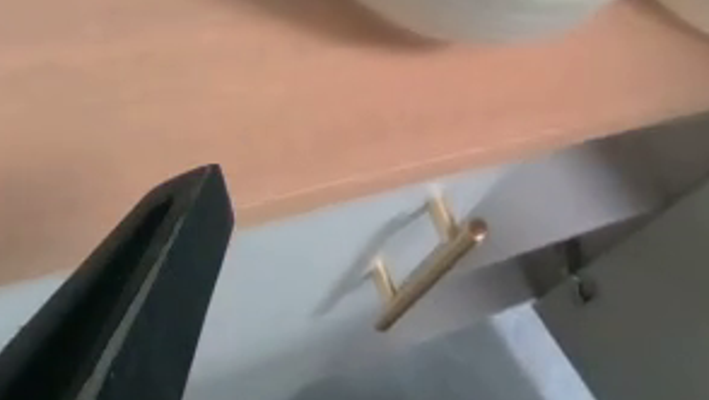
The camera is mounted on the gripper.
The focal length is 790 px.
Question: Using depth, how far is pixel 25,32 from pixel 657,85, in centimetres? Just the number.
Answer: 26.4

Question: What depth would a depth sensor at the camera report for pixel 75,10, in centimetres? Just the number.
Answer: 27.6

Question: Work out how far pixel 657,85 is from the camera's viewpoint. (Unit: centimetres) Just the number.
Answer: 36.1

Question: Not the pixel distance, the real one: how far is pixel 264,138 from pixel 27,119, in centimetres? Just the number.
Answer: 7.2

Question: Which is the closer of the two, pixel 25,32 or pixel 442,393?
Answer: pixel 25,32

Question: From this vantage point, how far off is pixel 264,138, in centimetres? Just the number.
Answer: 27.9

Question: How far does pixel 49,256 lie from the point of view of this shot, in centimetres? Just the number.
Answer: 23.6

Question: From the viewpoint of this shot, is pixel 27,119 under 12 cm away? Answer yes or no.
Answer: No

